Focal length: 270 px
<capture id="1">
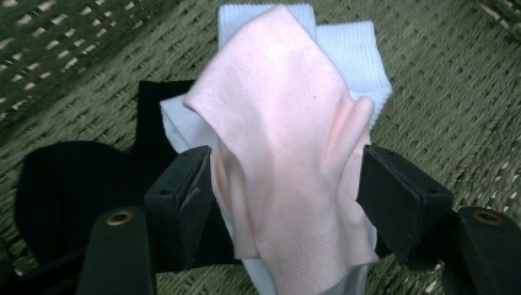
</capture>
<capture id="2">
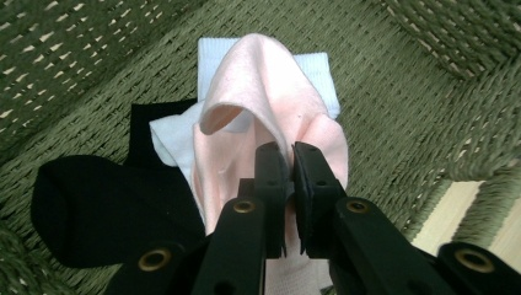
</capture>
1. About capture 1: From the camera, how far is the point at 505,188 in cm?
14.9
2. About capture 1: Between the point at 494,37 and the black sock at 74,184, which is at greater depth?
point at 494,37
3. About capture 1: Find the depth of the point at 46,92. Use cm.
17.4
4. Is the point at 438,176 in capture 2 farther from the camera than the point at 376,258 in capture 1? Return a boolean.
True
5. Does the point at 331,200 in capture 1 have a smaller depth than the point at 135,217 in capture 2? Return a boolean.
True
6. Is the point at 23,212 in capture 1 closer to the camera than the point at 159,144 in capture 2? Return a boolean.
True
